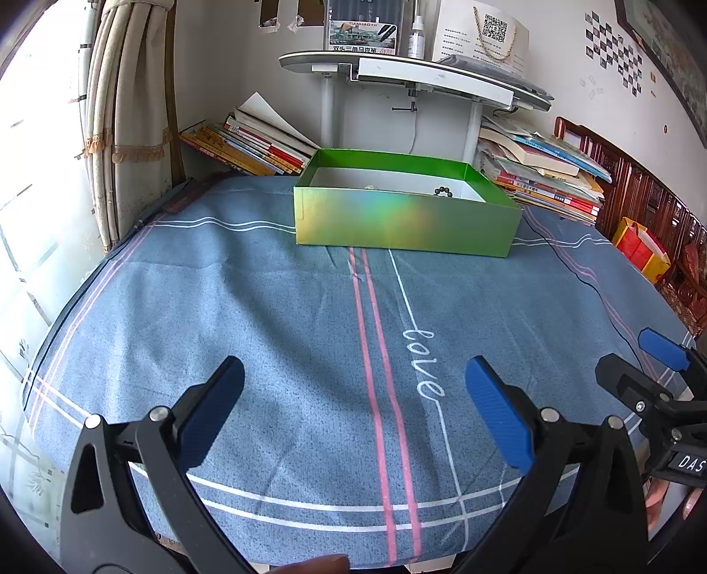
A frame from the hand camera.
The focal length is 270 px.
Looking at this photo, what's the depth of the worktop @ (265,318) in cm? 22.3 cm
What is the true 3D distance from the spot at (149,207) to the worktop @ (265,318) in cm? 35.0 cm
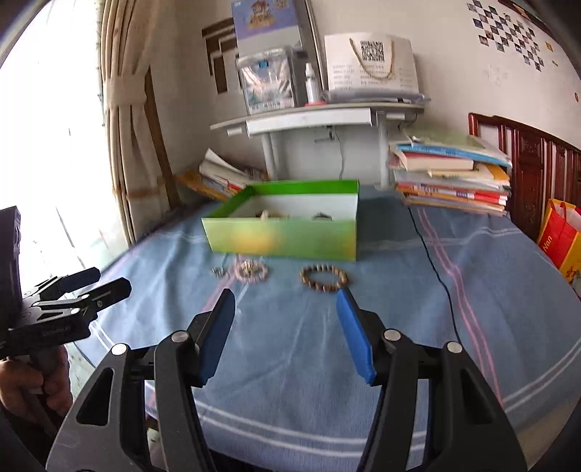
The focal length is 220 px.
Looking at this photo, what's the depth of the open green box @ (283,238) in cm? 35.6 cm
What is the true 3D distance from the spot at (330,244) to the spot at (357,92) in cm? 32.2 cm
